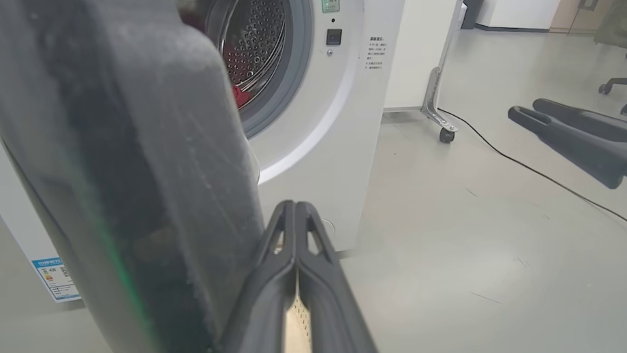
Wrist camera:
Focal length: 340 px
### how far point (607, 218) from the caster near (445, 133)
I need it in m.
0.499 m

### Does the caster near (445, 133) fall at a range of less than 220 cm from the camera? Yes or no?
yes

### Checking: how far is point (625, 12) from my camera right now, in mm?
1951 mm

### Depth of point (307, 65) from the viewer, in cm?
45.3 cm

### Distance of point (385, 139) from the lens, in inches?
46.3 in

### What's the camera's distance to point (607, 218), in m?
0.932 m

